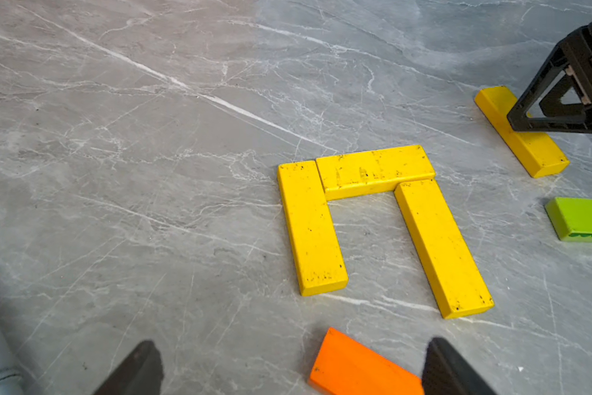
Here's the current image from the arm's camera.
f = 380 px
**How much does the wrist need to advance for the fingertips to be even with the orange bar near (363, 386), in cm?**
6.3

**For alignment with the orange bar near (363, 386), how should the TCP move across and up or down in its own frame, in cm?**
3.6 to the right, 11.1 down

